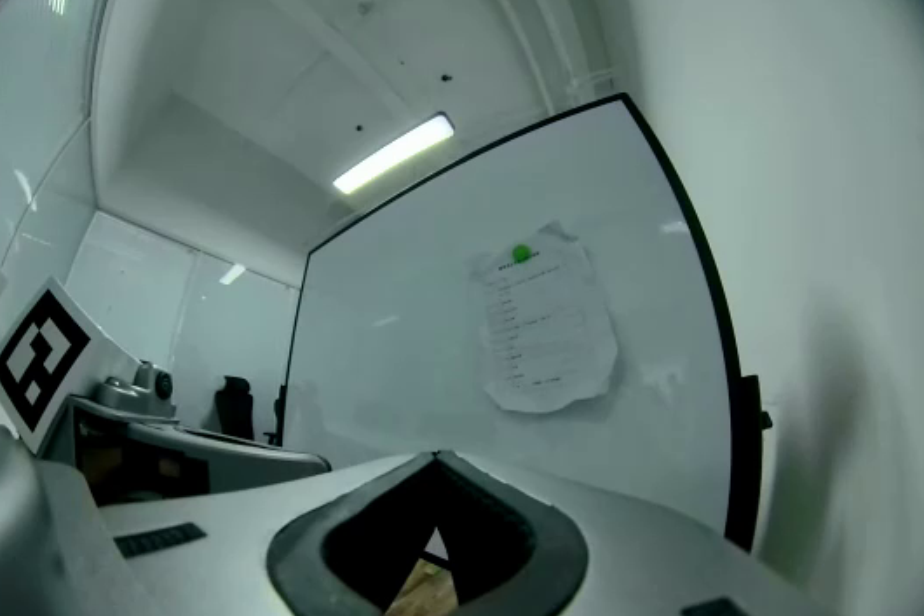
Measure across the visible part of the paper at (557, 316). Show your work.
Physical span ≈ 20.9 cm
Edges: (480, 323), (609, 313)
Span in the image = √((609 - 480)² + (323 - 313)²) = 129 px
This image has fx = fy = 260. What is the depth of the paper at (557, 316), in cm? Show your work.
Depth = focal length · physical span / span in the image = 260 · 20.9 / 129 = 42.1 cm
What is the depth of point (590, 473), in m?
0.30
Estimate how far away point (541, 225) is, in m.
0.44
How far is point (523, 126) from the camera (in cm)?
215.0
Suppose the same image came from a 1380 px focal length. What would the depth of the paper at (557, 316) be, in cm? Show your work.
Depth = focal length · physical span / span in the image = 1380 · 20.9 / 129 = 223.6 cm
